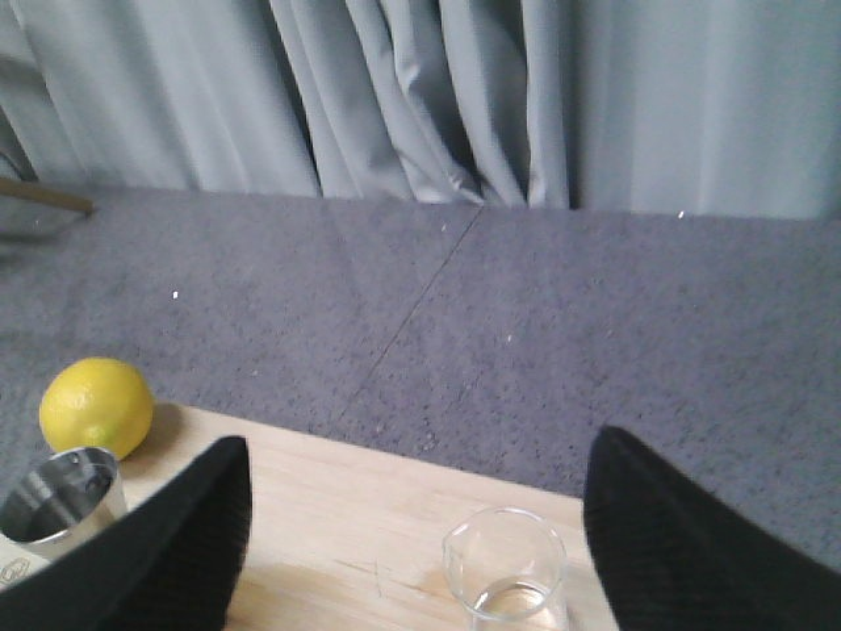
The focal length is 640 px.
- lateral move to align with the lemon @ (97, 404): 19.3 centimeters left
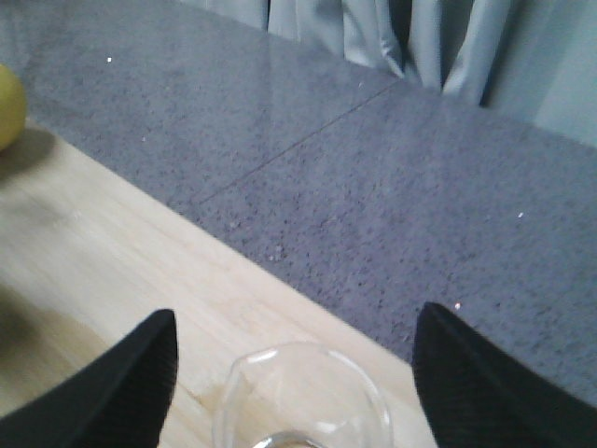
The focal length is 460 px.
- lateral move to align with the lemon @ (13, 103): 17.8 centimeters left
